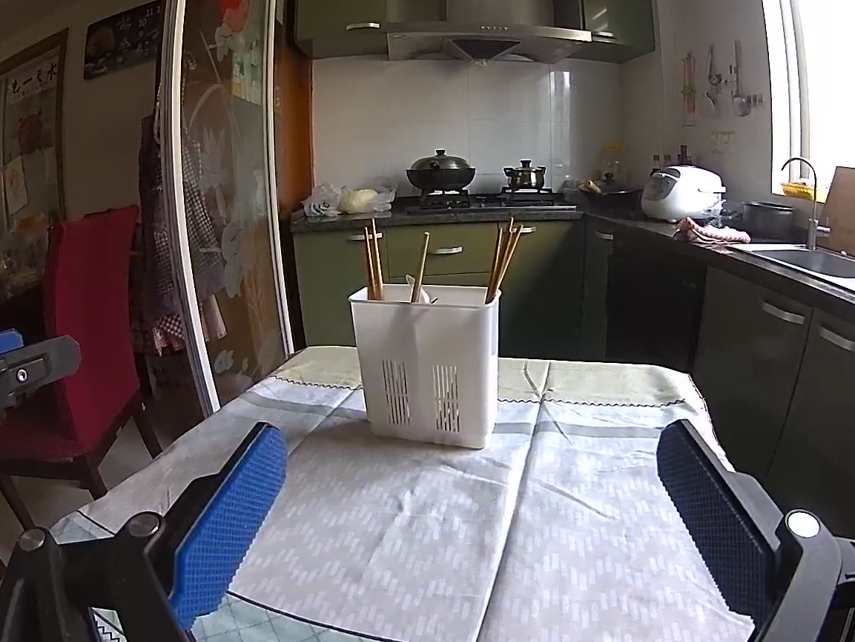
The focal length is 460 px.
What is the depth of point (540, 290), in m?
2.02
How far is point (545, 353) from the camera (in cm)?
213.2
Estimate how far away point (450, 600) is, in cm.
27.3
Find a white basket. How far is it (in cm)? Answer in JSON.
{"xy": [426, 361], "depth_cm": 43.5}
